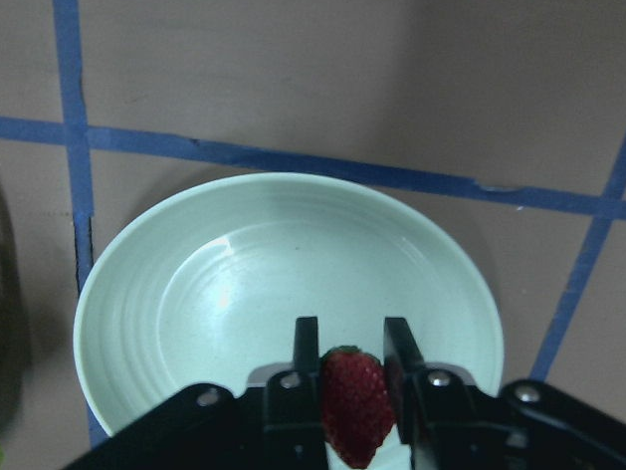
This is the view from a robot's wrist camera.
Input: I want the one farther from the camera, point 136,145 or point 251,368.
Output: Point 251,368 is deeper.
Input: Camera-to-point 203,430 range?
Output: Close to 4.0 inches.
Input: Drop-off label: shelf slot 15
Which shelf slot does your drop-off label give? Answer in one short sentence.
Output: The label gives shelf slot 15.
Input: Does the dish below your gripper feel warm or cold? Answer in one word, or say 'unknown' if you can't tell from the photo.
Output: Unknown
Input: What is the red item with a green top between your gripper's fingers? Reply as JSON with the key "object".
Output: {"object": "strawberry"}
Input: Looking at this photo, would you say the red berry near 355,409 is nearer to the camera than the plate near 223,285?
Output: yes
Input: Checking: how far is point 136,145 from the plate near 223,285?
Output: Best guess: 2.9 inches.
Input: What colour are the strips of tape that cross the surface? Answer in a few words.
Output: Dark blue
